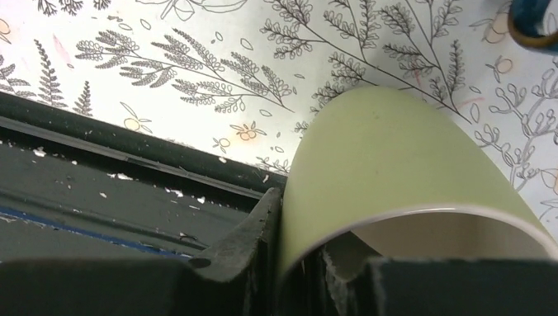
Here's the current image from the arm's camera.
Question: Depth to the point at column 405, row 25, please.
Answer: 15.5 centimeters.

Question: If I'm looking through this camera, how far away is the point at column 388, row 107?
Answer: 13.6 centimeters.

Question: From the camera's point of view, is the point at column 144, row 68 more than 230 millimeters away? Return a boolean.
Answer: False

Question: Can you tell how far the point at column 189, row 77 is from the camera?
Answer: Estimated at 18.0 centimeters.

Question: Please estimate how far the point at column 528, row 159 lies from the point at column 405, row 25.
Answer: That's roughly 10.5 centimeters.

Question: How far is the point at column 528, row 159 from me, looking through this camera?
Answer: Somewhere near 18.7 centimeters.

